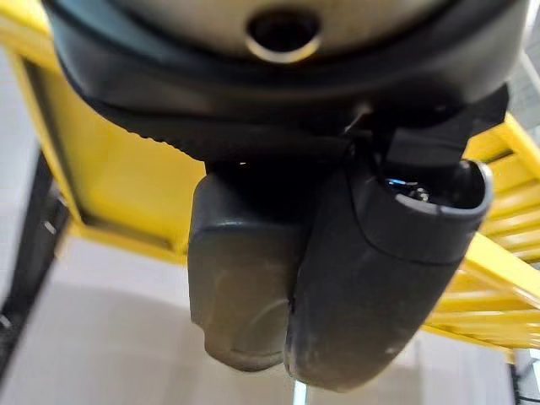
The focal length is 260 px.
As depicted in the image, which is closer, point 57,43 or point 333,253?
point 57,43

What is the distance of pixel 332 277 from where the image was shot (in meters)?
0.068

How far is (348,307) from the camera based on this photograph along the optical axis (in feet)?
0.228

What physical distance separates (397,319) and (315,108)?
58 mm

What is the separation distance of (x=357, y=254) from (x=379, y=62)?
4.1 cm

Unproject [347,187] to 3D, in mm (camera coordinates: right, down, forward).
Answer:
(16, -7, 62)

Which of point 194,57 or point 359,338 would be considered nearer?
point 194,57

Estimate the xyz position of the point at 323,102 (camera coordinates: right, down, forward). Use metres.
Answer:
(0.009, -0.022, 0.050)

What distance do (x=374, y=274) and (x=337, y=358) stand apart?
0.036 metres

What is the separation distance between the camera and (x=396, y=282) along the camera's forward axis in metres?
0.063

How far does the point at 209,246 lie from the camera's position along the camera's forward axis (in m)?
0.077

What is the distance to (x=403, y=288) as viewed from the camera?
0.064 metres

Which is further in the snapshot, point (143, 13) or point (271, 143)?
point (271, 143)

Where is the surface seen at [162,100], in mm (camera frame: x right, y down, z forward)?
(-24, -23, 51)

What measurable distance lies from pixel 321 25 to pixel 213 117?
27mm

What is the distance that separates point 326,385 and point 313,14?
0.106 meters

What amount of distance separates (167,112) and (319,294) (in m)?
0.060

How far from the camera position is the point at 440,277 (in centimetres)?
6.1

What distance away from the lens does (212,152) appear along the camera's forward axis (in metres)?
0.072

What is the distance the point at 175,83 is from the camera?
4.7 cm

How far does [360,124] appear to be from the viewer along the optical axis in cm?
5.7
